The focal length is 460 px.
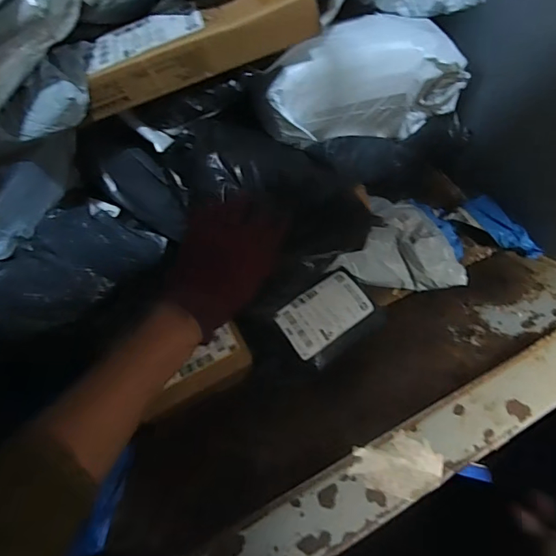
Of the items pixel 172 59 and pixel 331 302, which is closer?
pixel 172 59

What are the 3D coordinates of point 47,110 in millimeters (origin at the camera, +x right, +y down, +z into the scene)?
(-206, -153, 418)

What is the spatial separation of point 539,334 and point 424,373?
16.2cm

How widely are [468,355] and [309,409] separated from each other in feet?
0.696

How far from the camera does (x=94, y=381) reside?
40.4 centimetres

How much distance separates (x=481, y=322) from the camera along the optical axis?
2.034ft

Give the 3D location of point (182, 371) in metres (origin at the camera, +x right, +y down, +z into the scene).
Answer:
(-0.112, 0.108, 0.577)

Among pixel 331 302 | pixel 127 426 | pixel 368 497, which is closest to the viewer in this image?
pixel 127 426

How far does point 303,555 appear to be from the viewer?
47.6 cm

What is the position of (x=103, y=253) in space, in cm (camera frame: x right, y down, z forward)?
(-20.4, -3.2, 56.3)

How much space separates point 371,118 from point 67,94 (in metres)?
0.373

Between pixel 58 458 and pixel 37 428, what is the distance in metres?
0.031

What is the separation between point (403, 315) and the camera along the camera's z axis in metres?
0.667

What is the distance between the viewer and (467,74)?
23.86 inches

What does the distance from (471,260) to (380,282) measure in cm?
18.7

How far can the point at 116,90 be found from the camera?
0.473 meters

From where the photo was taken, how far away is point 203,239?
18.15 inches

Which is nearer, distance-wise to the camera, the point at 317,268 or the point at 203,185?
the point at 203,185

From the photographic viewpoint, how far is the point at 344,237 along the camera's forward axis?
1.778 feet

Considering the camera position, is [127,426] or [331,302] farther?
[331,302]

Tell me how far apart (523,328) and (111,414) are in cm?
49.6

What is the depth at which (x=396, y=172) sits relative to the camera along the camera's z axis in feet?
2.344

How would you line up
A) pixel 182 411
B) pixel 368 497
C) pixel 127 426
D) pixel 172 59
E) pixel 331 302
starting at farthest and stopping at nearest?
pixel 331 302
pixel 182 411
pixel 368 497
pixel 172 59
pixel 127 426
